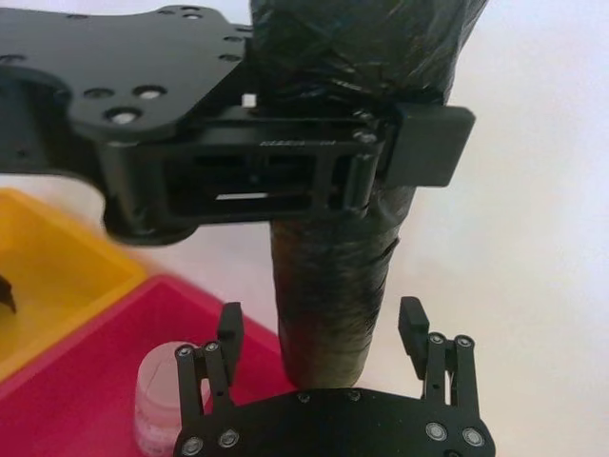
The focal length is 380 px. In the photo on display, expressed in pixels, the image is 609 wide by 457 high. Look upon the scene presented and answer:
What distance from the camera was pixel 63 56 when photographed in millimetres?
85

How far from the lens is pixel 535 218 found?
0.689 ft

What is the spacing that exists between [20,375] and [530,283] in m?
0.320

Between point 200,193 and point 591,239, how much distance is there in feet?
0.710

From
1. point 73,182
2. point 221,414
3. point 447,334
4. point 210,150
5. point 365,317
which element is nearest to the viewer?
point 210,150

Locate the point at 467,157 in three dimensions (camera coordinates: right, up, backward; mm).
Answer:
(92, 40, -213)

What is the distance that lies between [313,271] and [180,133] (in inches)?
2.29

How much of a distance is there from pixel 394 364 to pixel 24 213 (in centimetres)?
36.2

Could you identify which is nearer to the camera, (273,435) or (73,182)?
(273,435)

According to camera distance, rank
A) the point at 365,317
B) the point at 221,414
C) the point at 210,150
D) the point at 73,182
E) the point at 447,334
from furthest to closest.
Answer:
the point at 73,182
the point at 447,334
the point at 365,317
the point at 221,414
the point at 210,150

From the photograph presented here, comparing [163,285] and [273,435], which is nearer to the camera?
[273,435]

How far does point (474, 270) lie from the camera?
238 millimetres

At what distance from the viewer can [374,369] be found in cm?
30.5

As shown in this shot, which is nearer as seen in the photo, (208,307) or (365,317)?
(365,317)

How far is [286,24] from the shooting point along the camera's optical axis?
73mm

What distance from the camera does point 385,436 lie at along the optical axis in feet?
0.282

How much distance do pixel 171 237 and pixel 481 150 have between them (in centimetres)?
18.9

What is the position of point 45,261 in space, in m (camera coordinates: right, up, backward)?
(-0.257, -0.032, -0.364)

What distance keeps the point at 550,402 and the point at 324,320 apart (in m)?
0.222

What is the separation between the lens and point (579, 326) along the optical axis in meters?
0.224

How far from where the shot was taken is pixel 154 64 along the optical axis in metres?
0.089

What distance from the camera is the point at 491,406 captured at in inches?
10.77

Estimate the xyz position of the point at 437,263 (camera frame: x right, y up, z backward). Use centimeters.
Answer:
(8.6, -2.3, -24.6)
